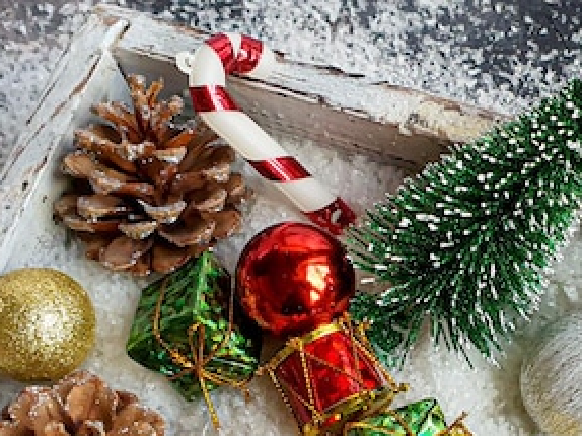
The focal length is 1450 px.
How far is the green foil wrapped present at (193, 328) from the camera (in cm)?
37.6
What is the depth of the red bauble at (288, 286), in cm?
37.0
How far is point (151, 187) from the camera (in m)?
0.38
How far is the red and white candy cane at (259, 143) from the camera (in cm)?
38.1
